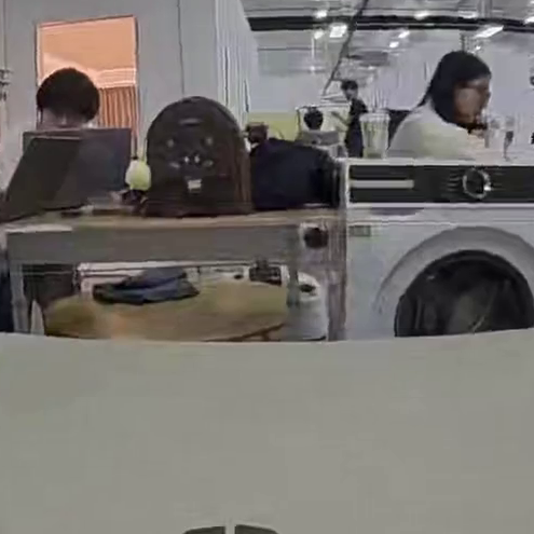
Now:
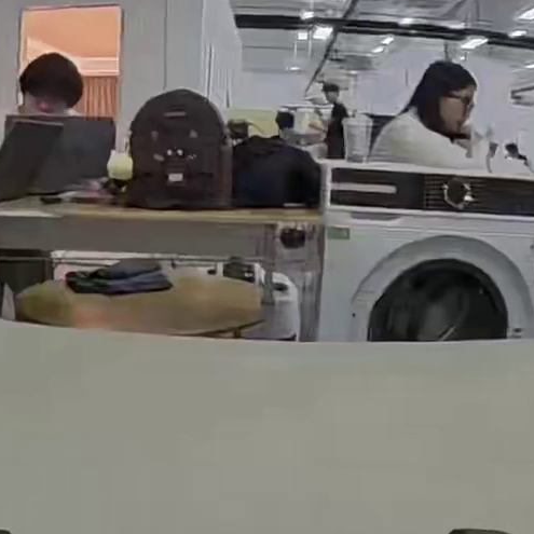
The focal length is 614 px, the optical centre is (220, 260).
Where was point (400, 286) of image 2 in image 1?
[426, 280]
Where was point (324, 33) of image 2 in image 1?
[339, 31]
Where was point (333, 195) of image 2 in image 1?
[353, 193]
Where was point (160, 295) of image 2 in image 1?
[187, 302]
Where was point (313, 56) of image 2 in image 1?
[330, 55]
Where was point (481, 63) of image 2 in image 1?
[498, 51]
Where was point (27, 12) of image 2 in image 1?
[41, 28]
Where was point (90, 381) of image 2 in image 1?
[115, 391]
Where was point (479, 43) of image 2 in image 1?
[495, 31]
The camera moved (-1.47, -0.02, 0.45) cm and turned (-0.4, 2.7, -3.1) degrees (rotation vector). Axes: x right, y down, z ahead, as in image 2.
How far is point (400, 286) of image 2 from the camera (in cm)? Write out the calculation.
Match in image 1: (426, 280)
Lens distortion: too large to triangulate
Depth by eye: about 139.0 cm
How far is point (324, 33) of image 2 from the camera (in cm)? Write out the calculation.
Match in image 1: (339, 31)
Lens distortion: too large to triangulate
Depth by eye: about 756.5 cm
